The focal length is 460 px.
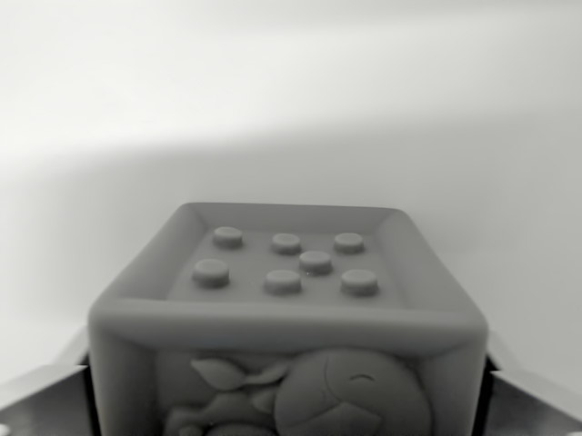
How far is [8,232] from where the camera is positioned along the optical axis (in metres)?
0.113

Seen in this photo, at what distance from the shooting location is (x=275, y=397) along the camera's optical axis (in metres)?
0.074

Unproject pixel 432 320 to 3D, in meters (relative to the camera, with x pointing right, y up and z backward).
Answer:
(0.021, -0.015, -0.071)

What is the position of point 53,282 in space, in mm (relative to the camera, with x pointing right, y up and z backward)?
(-62, -16, -117)

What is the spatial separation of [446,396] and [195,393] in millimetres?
41

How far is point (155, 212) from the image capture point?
0.111 meters

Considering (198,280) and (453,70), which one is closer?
(198,280)

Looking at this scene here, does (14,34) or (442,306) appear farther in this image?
(14,34)

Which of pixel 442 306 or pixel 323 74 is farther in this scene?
pixel 323 74

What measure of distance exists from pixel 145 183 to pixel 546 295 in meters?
0.104

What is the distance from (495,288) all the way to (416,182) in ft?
0.115

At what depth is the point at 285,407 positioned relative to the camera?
0.241 ft

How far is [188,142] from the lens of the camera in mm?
107

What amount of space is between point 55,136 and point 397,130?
79 mm

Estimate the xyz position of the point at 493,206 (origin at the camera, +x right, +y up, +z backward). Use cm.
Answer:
(4.7, 0.3, -11.1)

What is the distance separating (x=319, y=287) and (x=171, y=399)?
0.031 meters

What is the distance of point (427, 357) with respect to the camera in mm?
72

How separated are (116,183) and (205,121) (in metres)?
0.026

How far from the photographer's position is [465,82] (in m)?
0.103

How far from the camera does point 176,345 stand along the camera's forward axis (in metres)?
0.071

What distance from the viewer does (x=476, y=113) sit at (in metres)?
0.105
